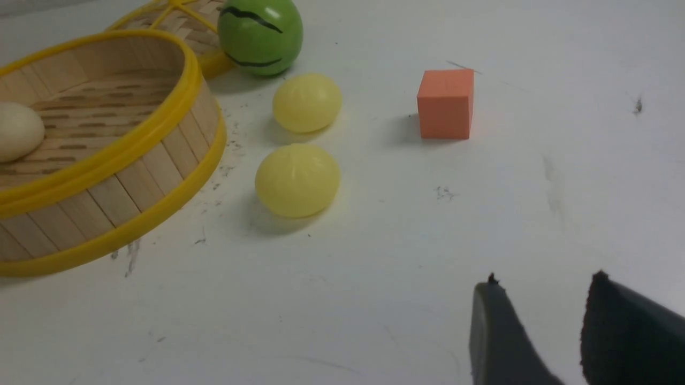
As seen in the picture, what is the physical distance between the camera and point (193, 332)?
26.6 cm

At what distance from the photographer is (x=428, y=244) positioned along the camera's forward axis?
10.97 inches

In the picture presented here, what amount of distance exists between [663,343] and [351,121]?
316mm

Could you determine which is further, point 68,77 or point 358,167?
point 68,77

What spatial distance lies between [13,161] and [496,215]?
1.183 feet

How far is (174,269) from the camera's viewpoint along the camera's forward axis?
0.997 ft

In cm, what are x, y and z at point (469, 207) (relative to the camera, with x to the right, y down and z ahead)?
(7.1, 0.4, 29.4)

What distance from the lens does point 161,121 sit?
12.42 inches

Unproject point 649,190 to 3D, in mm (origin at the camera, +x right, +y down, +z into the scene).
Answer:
(168, -6, 277)

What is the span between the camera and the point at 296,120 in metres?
0.362

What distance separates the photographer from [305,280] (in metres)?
0.277

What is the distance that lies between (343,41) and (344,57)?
35 millimetres

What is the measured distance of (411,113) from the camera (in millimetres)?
375

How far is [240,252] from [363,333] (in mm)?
101

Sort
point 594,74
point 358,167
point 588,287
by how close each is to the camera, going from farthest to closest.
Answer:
point 594,74 > point 358,167 > point 588,287

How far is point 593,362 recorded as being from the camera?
105 mm

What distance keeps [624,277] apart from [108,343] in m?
0.275

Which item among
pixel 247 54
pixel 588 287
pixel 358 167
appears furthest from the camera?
pixel 247 54

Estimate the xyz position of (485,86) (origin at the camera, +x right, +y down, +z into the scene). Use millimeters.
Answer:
(104, -90, 381)

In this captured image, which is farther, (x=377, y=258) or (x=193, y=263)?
(x=193, y=263)

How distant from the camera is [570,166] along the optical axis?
0.303 m

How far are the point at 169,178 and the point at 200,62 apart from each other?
0.178m

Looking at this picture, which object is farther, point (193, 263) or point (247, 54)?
point (247, 54)
